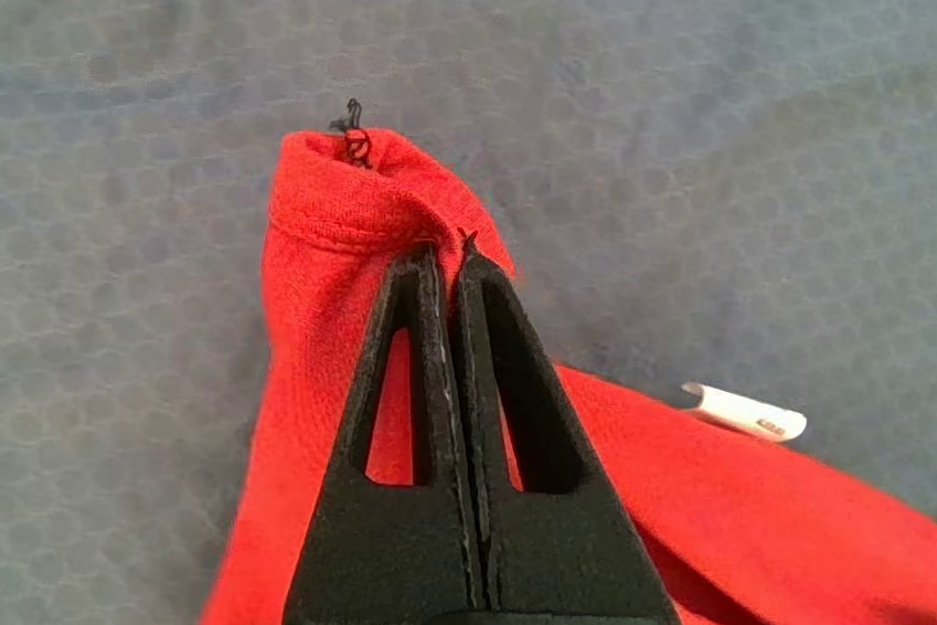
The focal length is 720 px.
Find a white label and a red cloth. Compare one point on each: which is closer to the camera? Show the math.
White label: pixel (743, 412), depth ≈ 17.1 cm
Red cloth: pixel (358, 204), depth ≈ 13.0 cm
Depths: 13.0 < 17.1
Closer: red cloth
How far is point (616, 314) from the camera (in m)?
0.179
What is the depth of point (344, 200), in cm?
13.1
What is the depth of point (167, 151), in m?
0.165
